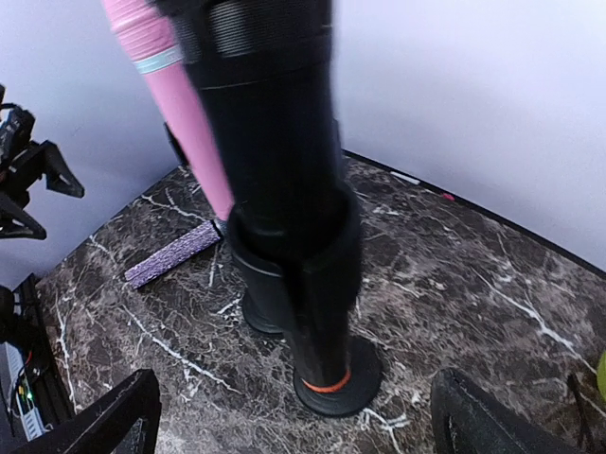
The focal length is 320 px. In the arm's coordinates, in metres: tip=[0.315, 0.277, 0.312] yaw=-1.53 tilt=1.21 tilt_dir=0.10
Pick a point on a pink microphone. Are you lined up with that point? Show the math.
Pink microphone: pixel (144, 32)
Where the gripper would land if lowered straight down: (339, 451)
Gap right in the picture ~ -0.065 m
Gap up in the picture ~ 0.144 m
Picture right, in the arm's axes = (cos(yaw), sin(yaw)) = (cos(-1.53), sin(-1.53)) = (0.041, -0.999)
Picture up, in the arm's axes = (-sin(yaw), cos(yaw)) = (0.999, 0.041)
Move = gap right * picture right + gap up * picture up = -0.065 * (0.041, -0.999) + 0.144 * (0.999, 0.041) = (0.141, 0.071) m
Target = tip + move = (0.315, 0.277) + (0.141, 0.071) = (0.456, 0.348) m
Length of the move = sqrt(0.141**2 + 0.071**2) = 0.158 m
Lined up (within 0.02 m)? 0.158 >= 0.02, so no
